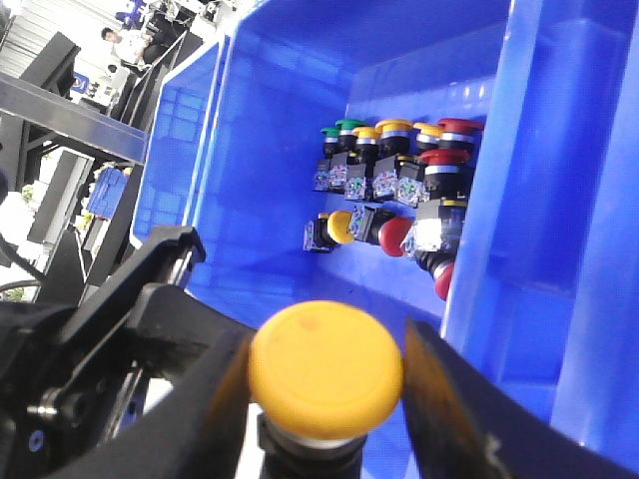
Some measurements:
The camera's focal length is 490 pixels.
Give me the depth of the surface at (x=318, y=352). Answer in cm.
~10.4 cm.

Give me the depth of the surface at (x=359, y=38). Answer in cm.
~50.2 cm.

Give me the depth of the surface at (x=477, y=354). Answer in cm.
~18.5 cm.

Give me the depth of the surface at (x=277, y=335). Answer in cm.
~10.7 cm.

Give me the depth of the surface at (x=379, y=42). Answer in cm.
~49.6 cm.

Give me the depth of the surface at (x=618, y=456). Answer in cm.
~13.8 cm.

